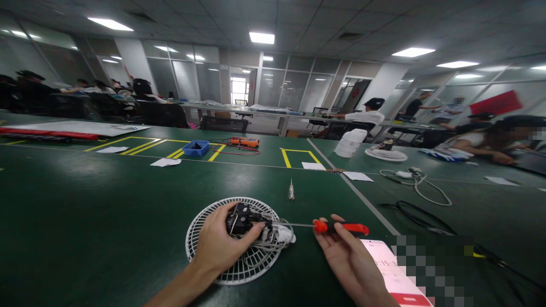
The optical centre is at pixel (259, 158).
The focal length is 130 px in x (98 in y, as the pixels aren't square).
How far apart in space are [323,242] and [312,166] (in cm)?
45.2

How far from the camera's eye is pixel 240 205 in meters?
0.281

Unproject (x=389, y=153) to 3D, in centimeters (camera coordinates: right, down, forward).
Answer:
(83.4, -4.7, 86.8)

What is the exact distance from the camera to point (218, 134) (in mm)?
1239

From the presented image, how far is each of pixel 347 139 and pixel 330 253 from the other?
30.07 inches

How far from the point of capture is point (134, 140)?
0.908 meters

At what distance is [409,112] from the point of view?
4570 millimetres

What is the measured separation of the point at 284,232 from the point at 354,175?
55.4 cm

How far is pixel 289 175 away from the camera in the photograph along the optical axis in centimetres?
57.9

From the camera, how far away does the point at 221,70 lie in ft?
15.909

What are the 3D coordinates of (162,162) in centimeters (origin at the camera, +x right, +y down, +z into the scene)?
(-43.0, 2.3, 59.1)

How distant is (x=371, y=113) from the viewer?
2.307m

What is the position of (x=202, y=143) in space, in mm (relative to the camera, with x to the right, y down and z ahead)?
(-320, -113, 754)

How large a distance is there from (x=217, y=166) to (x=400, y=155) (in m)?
1.114

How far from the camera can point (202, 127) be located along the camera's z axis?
1.218 meters

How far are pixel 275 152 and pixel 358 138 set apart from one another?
480 mm

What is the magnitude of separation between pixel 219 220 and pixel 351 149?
2.827ft

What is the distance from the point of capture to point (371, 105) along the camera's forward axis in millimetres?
2311
